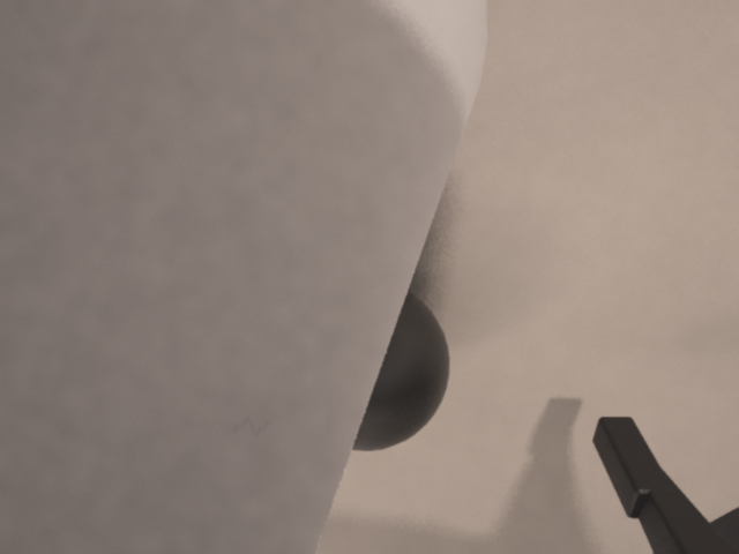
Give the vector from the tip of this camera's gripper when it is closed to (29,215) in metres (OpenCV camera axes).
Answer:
(-0.009, -0.035, -0.106)

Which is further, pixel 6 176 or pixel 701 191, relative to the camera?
pixel 701 191

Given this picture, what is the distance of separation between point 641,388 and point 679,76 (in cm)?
7.7

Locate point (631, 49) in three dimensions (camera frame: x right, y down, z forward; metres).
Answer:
(0.045, -0.040, 0.094)

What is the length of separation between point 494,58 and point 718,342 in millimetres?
82

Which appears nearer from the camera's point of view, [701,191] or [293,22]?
[293,22]

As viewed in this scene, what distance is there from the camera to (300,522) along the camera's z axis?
0.027 metres

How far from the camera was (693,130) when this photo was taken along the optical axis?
9.9 centimetres

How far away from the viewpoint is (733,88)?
0.094m

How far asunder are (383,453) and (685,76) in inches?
5.38

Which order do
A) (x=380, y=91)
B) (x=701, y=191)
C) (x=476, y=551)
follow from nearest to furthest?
(x=380, y=91) < (x=701, y=191) < (x=476, y=551)

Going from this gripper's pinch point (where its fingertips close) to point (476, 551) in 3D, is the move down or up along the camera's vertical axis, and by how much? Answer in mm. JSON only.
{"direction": "down", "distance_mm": 68}

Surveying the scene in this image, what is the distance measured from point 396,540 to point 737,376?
0.453 ft

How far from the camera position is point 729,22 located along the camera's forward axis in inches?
3.49

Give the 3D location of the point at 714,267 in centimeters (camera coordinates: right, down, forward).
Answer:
(7.2, -0.2, 11.3)

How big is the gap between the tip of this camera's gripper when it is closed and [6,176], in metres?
0.113

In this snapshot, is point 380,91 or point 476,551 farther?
point 476,551

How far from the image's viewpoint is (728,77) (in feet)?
0.305

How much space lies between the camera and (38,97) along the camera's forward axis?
0.016 m

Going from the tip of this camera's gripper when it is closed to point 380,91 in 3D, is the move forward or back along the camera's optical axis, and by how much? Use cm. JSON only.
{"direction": "back", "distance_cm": 8.2}

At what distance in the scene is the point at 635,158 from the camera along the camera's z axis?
0.344 feet

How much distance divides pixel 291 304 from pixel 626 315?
11.9 centimetres

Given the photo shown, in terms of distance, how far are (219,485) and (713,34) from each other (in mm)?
106

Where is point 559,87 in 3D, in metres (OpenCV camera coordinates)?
(0.035, -0.035, 0.101)

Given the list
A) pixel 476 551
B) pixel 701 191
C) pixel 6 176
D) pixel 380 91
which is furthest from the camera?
pixel 476 551

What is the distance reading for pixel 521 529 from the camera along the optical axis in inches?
7.28

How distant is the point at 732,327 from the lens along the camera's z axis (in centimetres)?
12.0
